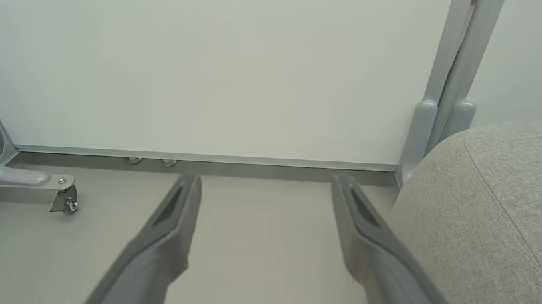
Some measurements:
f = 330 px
[request] In this picture, how far from the camera is the spot at pixel (183, 64), in cm? Reply in plain English.
[reply] The depth at the spot at pixel (183, 64) is 62.3cm.
[request] How far is the spot at pixel (306, 91) from where the picture was taken, in cm? Reply in plain English.
[reply] The camera is separated from the spot at pixel (306, 91) by 63.9cm.
[request] Depth estimate for the spot at pixel (20, 128), please. Measure in cm. Reply in plain English.
[reply] Judging by eye, the spot at pixel (20, 128) is 74.6cm from the camera.
